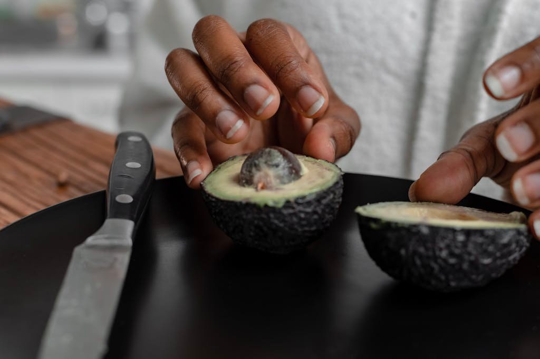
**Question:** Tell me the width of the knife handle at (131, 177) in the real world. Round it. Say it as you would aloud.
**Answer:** One inch

